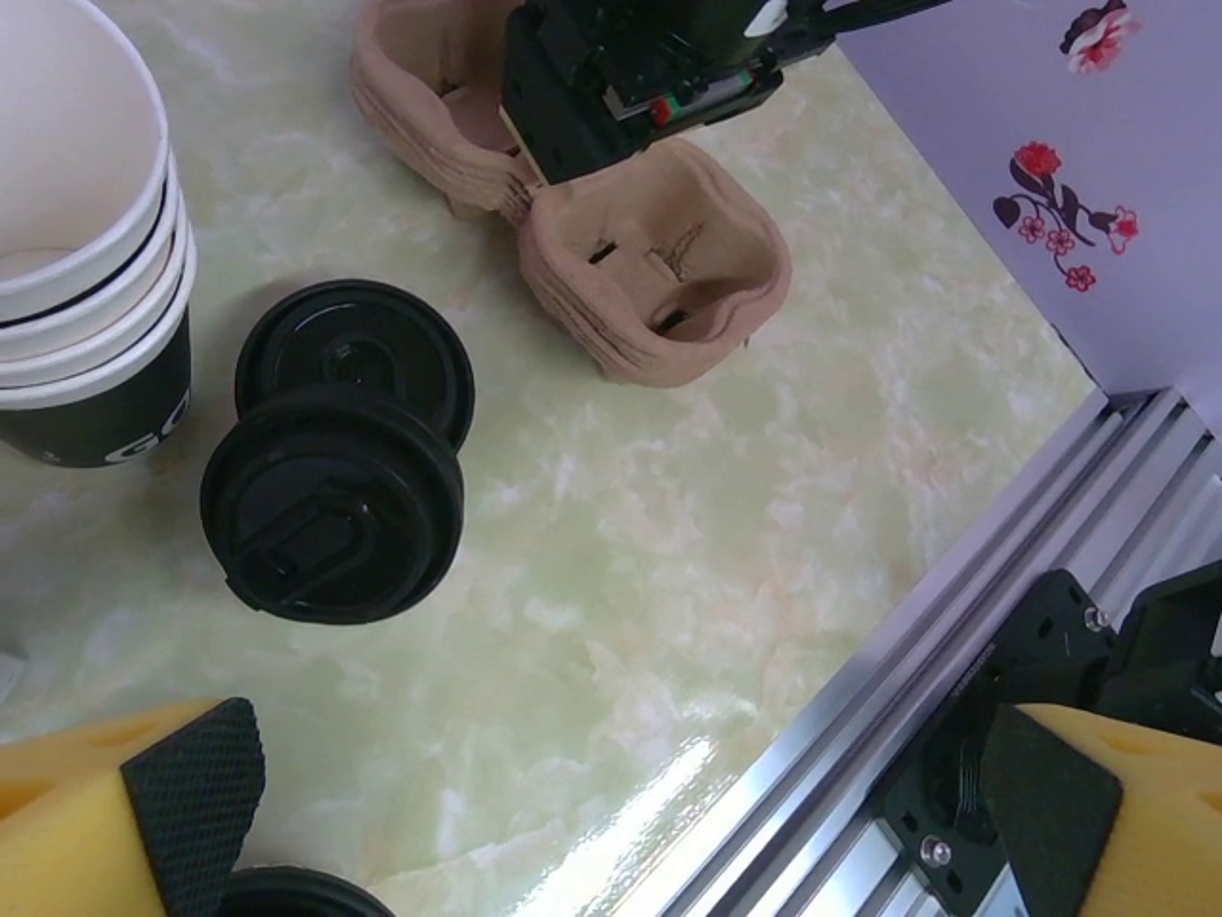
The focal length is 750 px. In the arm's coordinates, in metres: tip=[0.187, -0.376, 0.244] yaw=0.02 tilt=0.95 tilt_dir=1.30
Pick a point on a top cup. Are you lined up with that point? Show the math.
Top cup: at (83, 113)
Going straight down, the gripper lands at: (401, 733)
Error right in the picture ≈ -0.105 m
Error up in the picture ≈ 0.127 m
Picture right, in the arm's axes = (cos(yaw), sin(yaw)) = (cos(0.02), sin(0.02)) = (1.000, 0.020)
Picture up, in the arm's axes = (-sin(yaw), cos(yaw)) = (-0.020, 1.000)
Move = error right × picture right + error up × picture up = -0.105 × (1.000, 0.020) + 0.127 × (-0.020, 1.000) = (-0.108, 0.125) m
Goal = tip + move = (0.187, -0.376) + (-0.108, 0.125) = (0.079, -0.251) m
Length of the move = √((-0.108)² + 0.125²) = 0.165 m
Lined up (within 0.02 m)? 0.165 ≥ 0.02, so no
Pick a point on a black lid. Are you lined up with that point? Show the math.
Black lid: at (340, 333)
Going straight down, the gripper lands at: (401, 733)
Error right in the picture ≈ -0.045 m
Error up in the picture ≈ 0.139 m
Picture right, in the arm's axes = (cos(yaw), sin(yaw)) = (cos(0.02), sin(0.02)) = (1.000, 0.020)
Picture up, in the arm's axes = (-sin(yaw), cos(yaw)) = (-0.020, 1.000)
Move = error right × picture right + error up × picture up = -0.045 × (1.000, 0.020) + 0.139 × (-0.020, 1.000) = (-0.048, 0.138) m
Goal = tip + move = (0.187, -0.376) + (-0.048, 0.138) = (0.139, -0.238) m
Length of the move = √((-0.048)² + 0.138²) = 0.146 m
Lined up (within 0.02 m)? 0.146 ≥ 0.02, so no
